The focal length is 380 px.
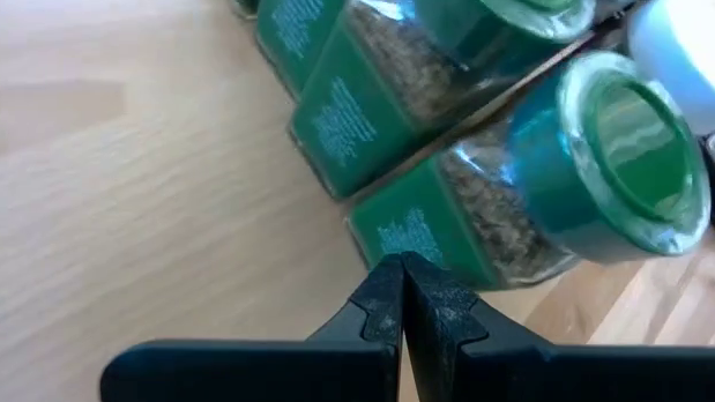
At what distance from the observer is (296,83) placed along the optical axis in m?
0.160

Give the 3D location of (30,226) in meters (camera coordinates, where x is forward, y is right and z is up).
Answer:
(0.120, -0.105, -0.008)

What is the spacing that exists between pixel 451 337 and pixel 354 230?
0.095 meters

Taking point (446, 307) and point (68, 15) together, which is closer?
point (446, 307)

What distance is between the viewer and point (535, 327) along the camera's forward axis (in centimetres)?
24.2

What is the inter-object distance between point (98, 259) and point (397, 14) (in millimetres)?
122

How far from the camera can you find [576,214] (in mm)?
79

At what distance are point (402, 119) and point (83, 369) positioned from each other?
0.408ft

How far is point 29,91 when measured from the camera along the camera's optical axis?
0.426 ft

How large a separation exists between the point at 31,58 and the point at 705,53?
209 mm

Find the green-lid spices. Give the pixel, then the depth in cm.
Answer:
(590, 166), 7.7 cm

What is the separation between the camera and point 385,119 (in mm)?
115

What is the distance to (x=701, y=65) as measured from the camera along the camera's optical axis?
0.095 m

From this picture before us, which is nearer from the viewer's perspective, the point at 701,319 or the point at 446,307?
the point at 446,307

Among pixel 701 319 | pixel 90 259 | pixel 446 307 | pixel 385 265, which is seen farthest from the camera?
pixel 701 319

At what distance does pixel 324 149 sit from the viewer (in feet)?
0.481

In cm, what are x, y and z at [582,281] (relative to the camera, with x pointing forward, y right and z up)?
(27.0, 16.5, -5.9)

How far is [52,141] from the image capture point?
12.8 cm
